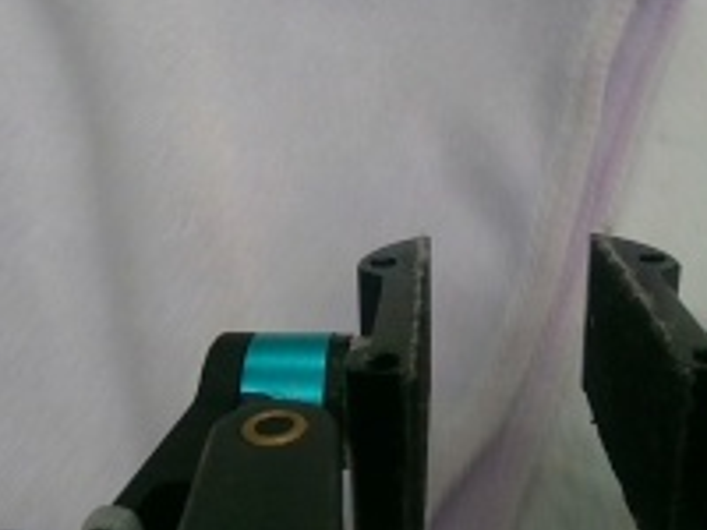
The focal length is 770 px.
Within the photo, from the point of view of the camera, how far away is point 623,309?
85mm

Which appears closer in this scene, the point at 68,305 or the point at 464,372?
the point at 464,372

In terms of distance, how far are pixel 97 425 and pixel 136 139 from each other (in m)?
0.067

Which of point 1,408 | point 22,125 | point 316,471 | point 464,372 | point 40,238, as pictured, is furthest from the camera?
point 22,125

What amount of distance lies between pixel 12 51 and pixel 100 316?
0.092m

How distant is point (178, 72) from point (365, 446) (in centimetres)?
13.3

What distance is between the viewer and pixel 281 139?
164 mm

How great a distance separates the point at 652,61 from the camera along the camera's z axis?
0.149 metres

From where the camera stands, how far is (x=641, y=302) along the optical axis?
80 millimetres

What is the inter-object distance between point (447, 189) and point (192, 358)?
0.181 feet

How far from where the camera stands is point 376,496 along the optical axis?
7.5 centimetres

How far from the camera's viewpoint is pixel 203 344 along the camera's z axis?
0.140 metres

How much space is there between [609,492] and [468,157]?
0.068 metres

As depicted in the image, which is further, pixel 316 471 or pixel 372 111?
pixel 372 111

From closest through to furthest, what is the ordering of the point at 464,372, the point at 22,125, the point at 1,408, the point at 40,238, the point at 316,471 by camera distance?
1. the point at 316,471
2. the point at 464,372
3. the point at 1,408
4. the point at 40,238
5. the point at 22,125

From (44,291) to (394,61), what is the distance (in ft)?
0.281

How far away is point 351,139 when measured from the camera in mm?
159

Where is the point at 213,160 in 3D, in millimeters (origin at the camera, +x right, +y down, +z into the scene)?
(-29, -22, 165)

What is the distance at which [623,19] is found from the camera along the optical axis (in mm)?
149

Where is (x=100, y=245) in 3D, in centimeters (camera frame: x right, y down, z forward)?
(-5.0, -0.4, 16.0)

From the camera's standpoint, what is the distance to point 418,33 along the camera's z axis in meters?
0.169

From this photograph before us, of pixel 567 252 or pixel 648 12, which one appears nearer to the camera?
pixel 567 252

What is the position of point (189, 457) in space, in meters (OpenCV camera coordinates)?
(-0.015, 0.018, 0.074)
